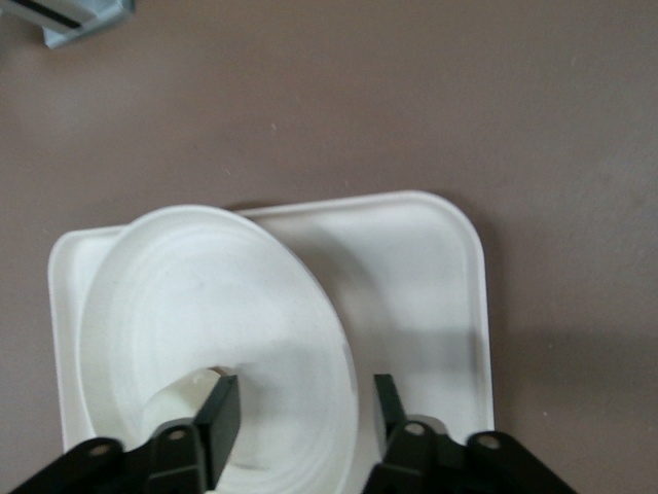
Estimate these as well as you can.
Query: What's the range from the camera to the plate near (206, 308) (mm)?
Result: 251
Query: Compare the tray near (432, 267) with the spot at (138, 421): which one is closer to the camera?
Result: tray near (432, 267)
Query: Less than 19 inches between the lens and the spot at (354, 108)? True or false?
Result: true
